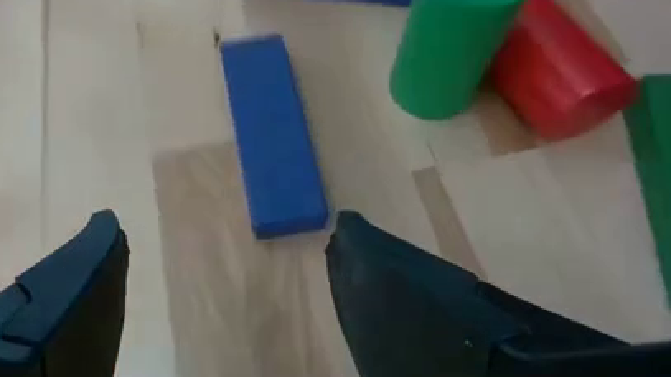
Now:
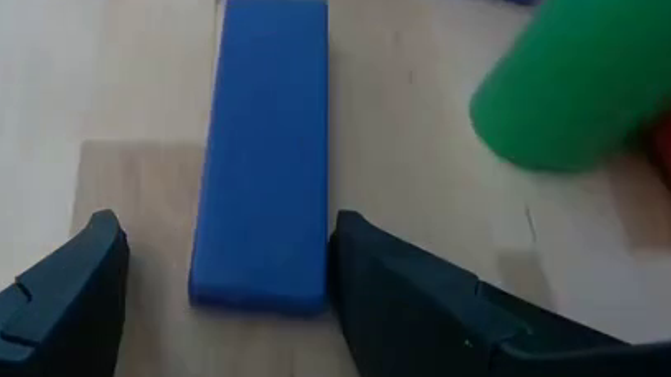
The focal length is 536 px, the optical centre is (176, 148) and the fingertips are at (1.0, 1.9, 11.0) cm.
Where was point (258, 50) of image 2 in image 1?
[249, 81]
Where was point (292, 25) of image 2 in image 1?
[265, 61]
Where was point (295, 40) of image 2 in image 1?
[270, 70]
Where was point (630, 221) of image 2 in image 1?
[492, 137]
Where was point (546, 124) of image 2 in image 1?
[426, 92]
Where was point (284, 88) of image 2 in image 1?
[268, 99]
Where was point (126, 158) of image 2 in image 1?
[180, 159]
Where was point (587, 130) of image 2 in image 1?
[448, 92]
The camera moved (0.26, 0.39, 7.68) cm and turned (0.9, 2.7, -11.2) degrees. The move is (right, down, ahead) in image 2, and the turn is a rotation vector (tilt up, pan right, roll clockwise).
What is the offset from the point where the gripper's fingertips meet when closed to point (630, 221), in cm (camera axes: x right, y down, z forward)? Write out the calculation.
Match in image 1: (492, 137)
Lens distortion: small
With the camera's turn undone = (492, 137) rotated by (-0.9, -2.7, 11.2) degrees = (455, 203)
Shift in x = 455 - 630 = -175 px
Pixels from centre = 455 - 176 = 279 px
Depth = (focal length * move right - pixels from centre * move ahead) / shift = (536 * 0.26 - 279 * 7.68) / (-175) = (139.36 - 2142.72) / (-175) = -2003.36 / (-175) = 11.4 cm
Right of the camera: about 9.8 cm
Down from the camera: about 1.6 cm
Offset = (right, down, depth) - fingertips = (9.8, 1.6, 11.4) - (1.0, 1.9, 11.0) = (8.8, -0.3, 0.4) cm
Between the fingers? no
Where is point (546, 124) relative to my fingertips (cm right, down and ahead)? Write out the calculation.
Match in image 1: (426, 92)
Lens distortion: small
With the camera's turn undone = (426, 92) rotated by (-0.9, -2.7, 11.2) degrees = (401, 148)
Shift in x = 401 - 546 = -145 px
Pixels from centre = 401 - 176 = 225 px
Depth = (focal length * move right - pixels from centre * move ahead) / shift = (536 * 0.26 - 225 * 7.68) / (-145) = (139.36 - 1728) / (-145) = -1588.64 / (-145) = 11.0 cm
Right of the camera = (x - centre x) * depth / focal length = (546 - 176) * 11.0 / 536 = 7.6 cm
Down from the camera = (y - centre y) * depth / focal length = (124 - 148) * 11.0 / 536 = -0.5 cm
Offset = (right, down, depth) - fingertips = (7.6, -0.5, 11.0) - (1.0, 1.9, 11.0) = (6.6, -2.4, 0.0) cm
Between the fingers? no
